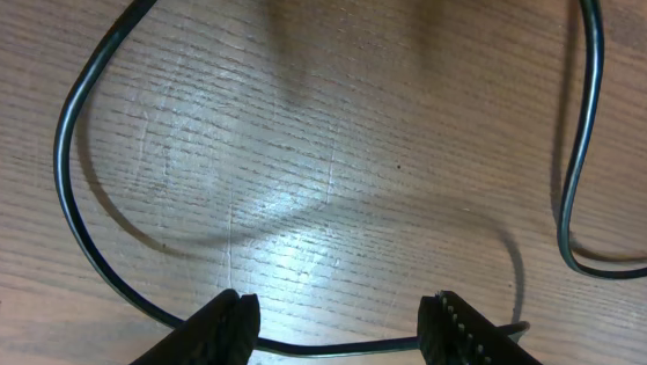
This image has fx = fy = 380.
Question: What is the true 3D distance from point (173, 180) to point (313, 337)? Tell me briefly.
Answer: They're about 11.5 cm apart.

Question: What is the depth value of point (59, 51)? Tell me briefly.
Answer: Around 12.7 cm.

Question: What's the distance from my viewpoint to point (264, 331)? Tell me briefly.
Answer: About 20.3 cm.

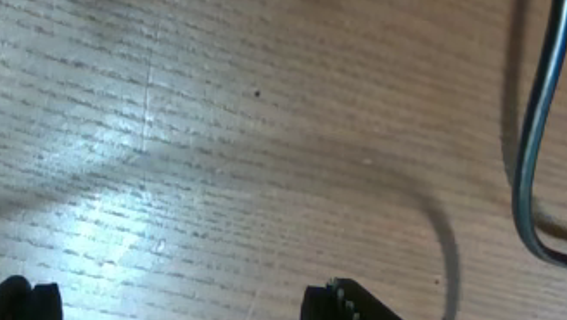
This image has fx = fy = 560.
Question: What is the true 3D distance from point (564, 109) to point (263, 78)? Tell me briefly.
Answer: They're about 8.8 cm apart.

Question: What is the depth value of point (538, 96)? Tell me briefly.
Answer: Around 16.3 cm.

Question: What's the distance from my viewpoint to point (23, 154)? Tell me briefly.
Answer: About 13.9 cm.

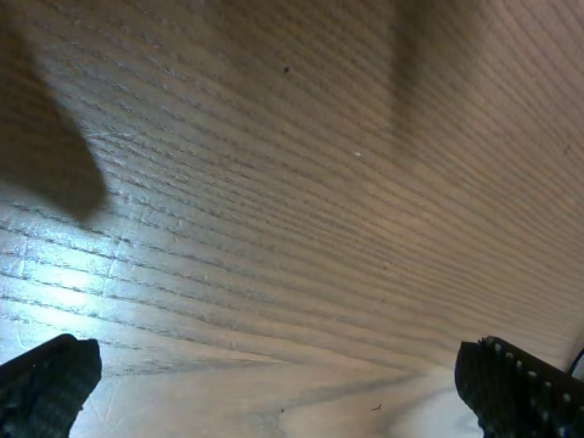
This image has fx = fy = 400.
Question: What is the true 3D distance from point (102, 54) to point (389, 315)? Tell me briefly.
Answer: They're about 16.6 cm apart.

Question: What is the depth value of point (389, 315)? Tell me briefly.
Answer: Around 19.7 cm.

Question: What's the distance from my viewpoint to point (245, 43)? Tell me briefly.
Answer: About 10.5 cm.

